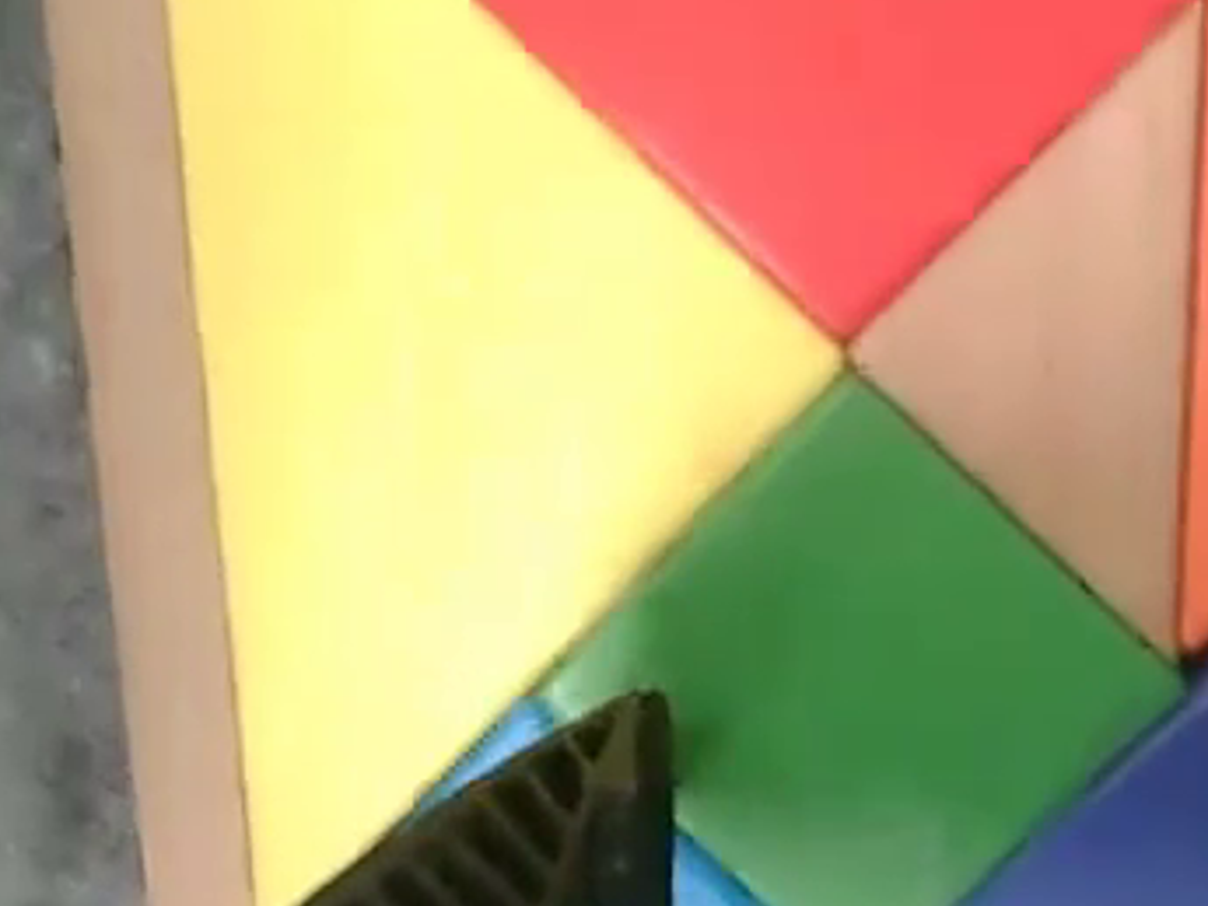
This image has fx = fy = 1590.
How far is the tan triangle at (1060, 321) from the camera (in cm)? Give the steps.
True span ≈ 2.3 cm
Endpoints: (885, 313), (1190, 327)
Span in the image = √((1190 − 885)² + (327 − 313)²) = 305 px
Depth = focal length × true span ÷ span in the image = 1590 × 2.3 ÷ 305 = 12.0 cm
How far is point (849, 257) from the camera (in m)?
0.12
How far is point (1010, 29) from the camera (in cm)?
12.0
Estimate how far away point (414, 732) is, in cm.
14.1
